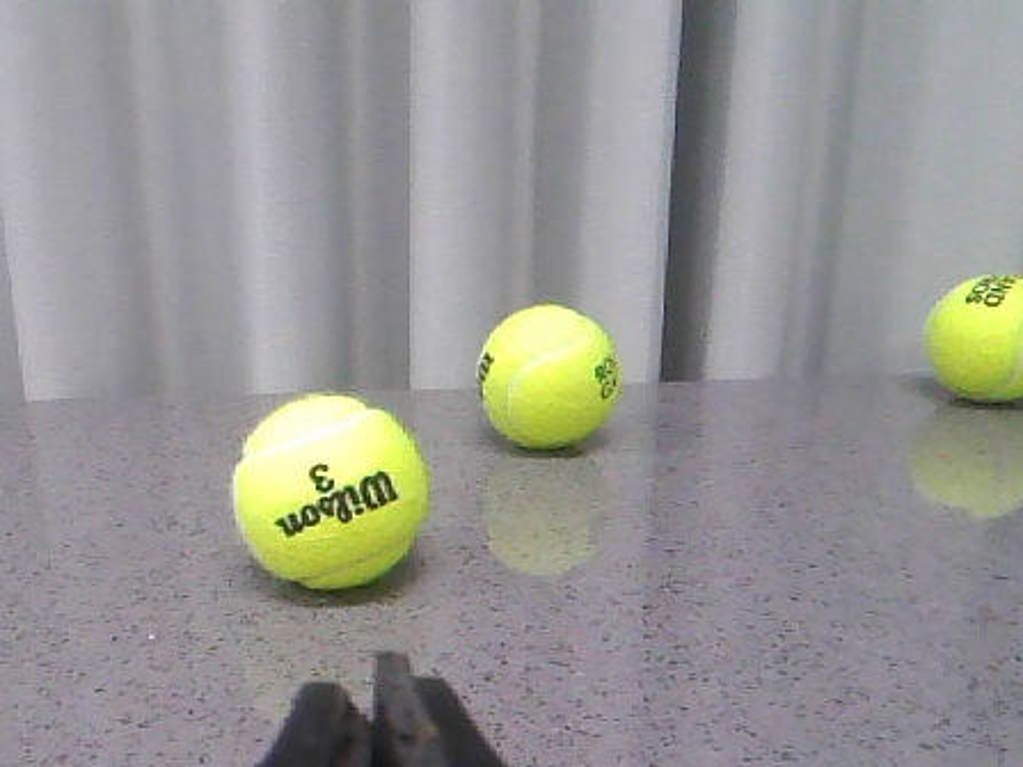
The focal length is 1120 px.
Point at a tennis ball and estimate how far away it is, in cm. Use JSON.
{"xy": [328, 475], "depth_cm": 36.6}
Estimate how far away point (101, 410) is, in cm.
64.1
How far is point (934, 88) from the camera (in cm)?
62.9
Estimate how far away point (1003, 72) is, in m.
0.613
